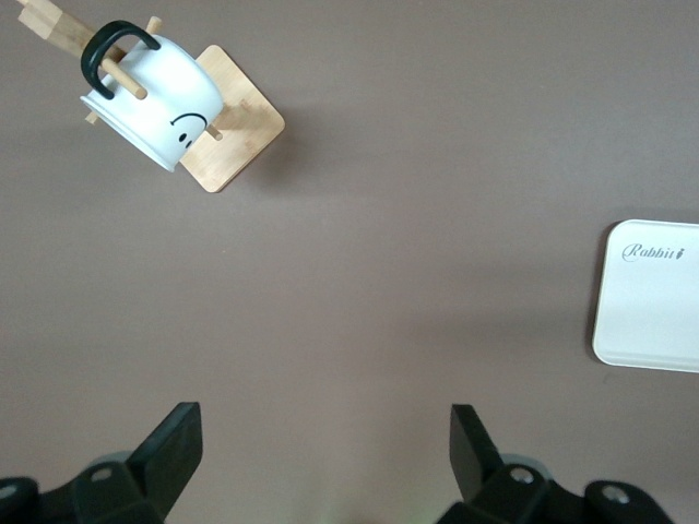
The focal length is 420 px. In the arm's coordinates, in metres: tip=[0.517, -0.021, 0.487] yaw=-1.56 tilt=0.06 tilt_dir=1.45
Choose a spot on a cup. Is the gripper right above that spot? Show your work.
Cup: pixel (164, 122)
Going straight down, the gripper lands at: (366, 281)
Offset right in the image ~ -0.162 m
Offset up in the image ~ 0.173 m
Image right, in the arm's axes = (cos(yaw), sin(yaw)) = (cos(-1.56), sin(-1.56)) = (0.011, -1.000)
Image up, in the arm's axes = (-sin(yaw), cos(yaw)) = (1.000, 0.011)
Move = offset right * image right + offset up * image up = -0.162 * (0.011, -1.000) + 0.173 * (1.000, 0.011) = (0.171, 0.164) m
Target = tip + move = (0.517, -0.021) + (0.171, 0.164) = (0.688, 0.143) m
Length of the move = sqrt(0.171**2 + 0.164**2) = 0.237 m
Lined up (within 0.02 m)? 0.237 >= 0.02, so no
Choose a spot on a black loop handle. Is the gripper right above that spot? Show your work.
Black loop handle: pixel (115, 30)
Going straight down, the gripper lands at: (366, 281)
Offset right in the image ~ -0.177 m
Offset up in the image ~ 0.234 m
Image right, in the arm's axes = (cos(yaw), sin(yaw)) = (cos(-1.56), sin(-1.56)) = (0.011, -1.000)
Image up, in the arm's axes = (-sin(yaw), cos(yaw)) = (1.000, 0.011)
Move = offset right * image right + offset up * image up = -0.177 * (0.011, -1.000) + 0.234 * (1.000, 0.011) = (0.232, 0.180) m
Target = tip + move = (0.517, -0.021) + (0.232, 0.180) = (0.749, 0.159) m
Length of the move = sqrt(0.232**2 + 0.180**2) = 0.294 m
Lined up (within 0.02 m)? 0.294 >= 0.02, so no
